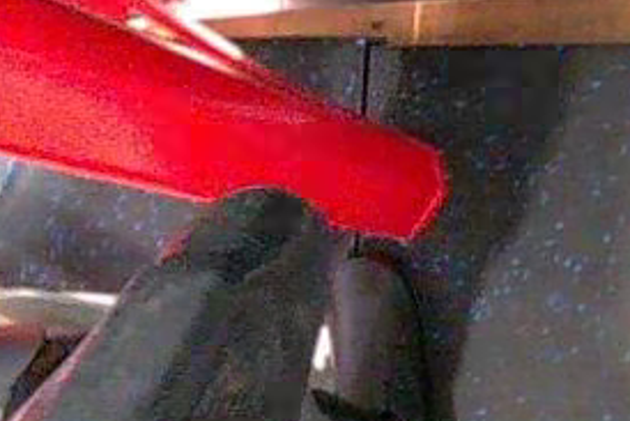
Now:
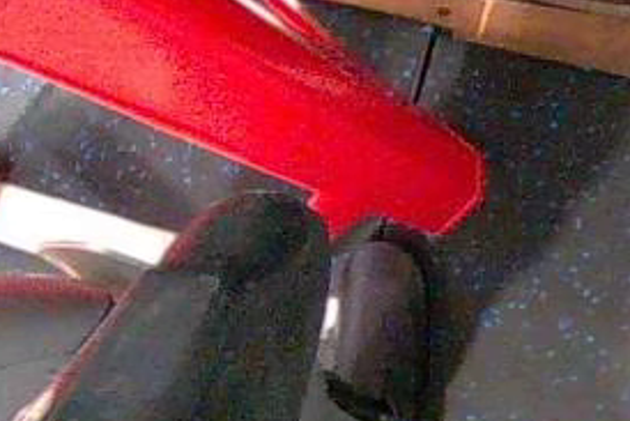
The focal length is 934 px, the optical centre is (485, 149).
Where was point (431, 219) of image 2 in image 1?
[401, 224]
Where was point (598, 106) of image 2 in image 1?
[541, 78]
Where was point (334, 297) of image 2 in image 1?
[324, 324]
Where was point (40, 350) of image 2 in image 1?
out of view
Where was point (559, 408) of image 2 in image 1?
[566, 382]
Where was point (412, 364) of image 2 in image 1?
[412, 371]
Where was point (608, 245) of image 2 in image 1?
[578, 210]
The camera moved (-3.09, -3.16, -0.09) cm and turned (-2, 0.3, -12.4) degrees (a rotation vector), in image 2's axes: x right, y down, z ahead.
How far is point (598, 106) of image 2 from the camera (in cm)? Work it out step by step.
Same point in image 1: (541, 78)
Lens distortion: small
Corrected for the turn = (541, 78) rotated by (2, -0.3, 12.4) degrees = (554, 59)
Disparity in y = 59 - 106 = -47 px
Pixels from centre = 59 - 149 = -90 px
Depth = (focal length · move down - pixels from centre · move ahead) / disparity = (934 · (-3.16) - (-90) · (-0.09)) / (-47) = (-2951.44 - 8.1) / (-47) = -2959.54 / (-47) = 63.0 cm
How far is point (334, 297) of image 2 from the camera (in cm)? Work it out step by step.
Same point in image 1: (324, 324)
Lens distortion: small
Corrected for the turn = (324, 324) rotated by (2, -0.3, 12.4) degrees = (290, 252)
Disparity in y = 252 - 297 = -45 px
Pixels from centre = 252 - 149 = 103 px
Depth = (focal length · move down - pixels from centre · move ahead) / disparity = (934 · (-3.16) - 103 · (-0.09)) / (-45) = (-2951.44 - (-9.27)) / (-45) = -2942.17 / (-45) = 65.4 cm
